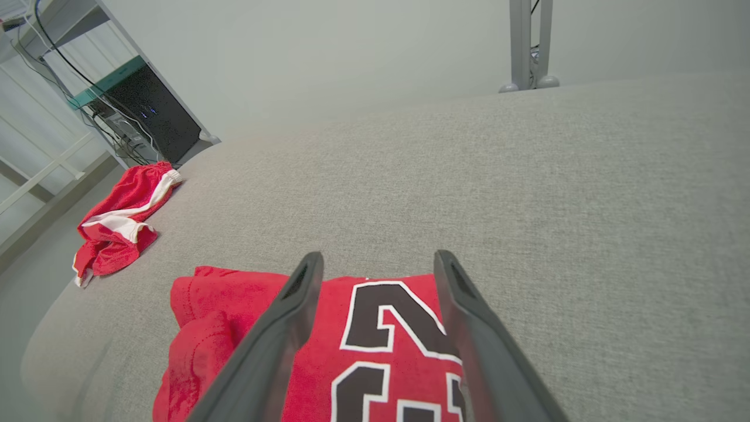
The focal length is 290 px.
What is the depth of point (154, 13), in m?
0.711
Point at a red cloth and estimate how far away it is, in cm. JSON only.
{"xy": [115, 236], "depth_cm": 37.3}
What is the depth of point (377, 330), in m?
0.156
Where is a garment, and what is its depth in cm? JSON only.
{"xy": [378, 352], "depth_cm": 14.8}
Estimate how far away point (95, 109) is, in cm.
130.3
